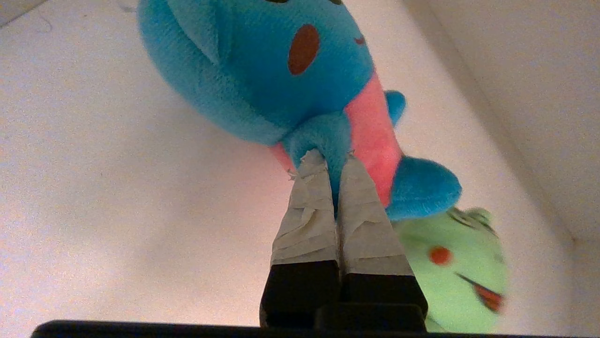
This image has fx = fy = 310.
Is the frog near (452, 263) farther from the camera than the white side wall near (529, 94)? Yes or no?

No.

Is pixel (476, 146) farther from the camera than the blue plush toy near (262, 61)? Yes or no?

Yes.

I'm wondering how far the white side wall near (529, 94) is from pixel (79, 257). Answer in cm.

About 54.5 cm.

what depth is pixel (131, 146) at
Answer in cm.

About 17.1 cm.

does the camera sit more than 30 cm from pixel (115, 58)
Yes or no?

No.

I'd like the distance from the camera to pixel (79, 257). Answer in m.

About 0.151 m.

